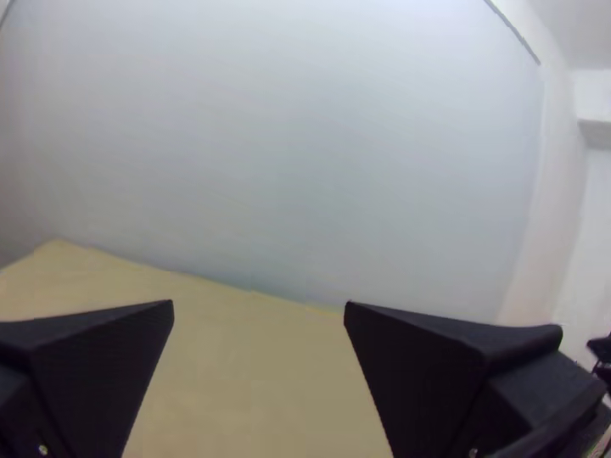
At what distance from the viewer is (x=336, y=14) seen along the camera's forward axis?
0.54m

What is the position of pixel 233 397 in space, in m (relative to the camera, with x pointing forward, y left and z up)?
(0.245, 0.064, -0.165)

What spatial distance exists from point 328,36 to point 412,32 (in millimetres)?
257

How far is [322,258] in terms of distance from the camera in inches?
25.99

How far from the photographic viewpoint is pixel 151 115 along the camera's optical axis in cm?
47.2

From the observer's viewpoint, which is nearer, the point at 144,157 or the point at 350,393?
the point at 350,393

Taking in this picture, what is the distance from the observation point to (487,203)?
2.733 feet

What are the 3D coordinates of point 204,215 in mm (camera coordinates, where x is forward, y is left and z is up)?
(549, 197, 28)

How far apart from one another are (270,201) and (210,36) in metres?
0.37

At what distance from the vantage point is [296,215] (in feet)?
2.02

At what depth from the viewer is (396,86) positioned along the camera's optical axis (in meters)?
0.63

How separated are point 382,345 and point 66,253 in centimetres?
47.9

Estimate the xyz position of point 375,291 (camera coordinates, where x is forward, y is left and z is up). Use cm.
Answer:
(73.5, -18.5, -15.9)

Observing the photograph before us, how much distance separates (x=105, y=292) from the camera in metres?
0.31

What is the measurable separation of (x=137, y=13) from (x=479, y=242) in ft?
3.69

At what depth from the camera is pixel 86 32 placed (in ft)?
1.22

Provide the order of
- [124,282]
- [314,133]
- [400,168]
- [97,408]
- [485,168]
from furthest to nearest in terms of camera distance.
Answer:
[485,168] > [400,168] > [314,133] > [124,282] > [97,408]

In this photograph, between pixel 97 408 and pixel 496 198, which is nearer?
pixel 97 408

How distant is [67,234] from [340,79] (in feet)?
2.19

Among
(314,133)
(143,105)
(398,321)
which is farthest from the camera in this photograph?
(314,133)

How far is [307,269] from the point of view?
2.140 feet

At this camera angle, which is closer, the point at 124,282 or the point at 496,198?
the point at 124,282

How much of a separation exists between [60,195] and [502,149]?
1247 mm
